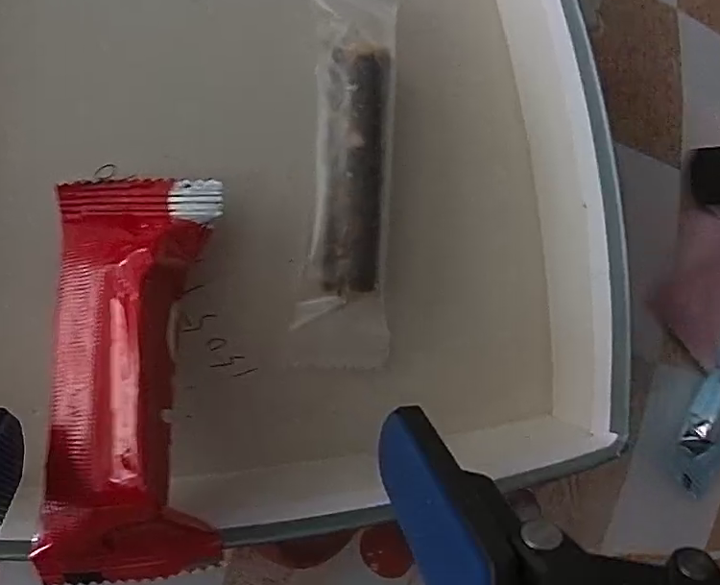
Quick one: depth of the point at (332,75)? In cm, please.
16.3cm
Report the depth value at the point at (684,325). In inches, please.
8.2in
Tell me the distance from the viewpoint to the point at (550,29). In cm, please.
16.6cm
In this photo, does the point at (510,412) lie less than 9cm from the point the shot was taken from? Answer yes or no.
No
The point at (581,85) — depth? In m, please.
0.160m
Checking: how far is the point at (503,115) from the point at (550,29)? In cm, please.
3.3cm
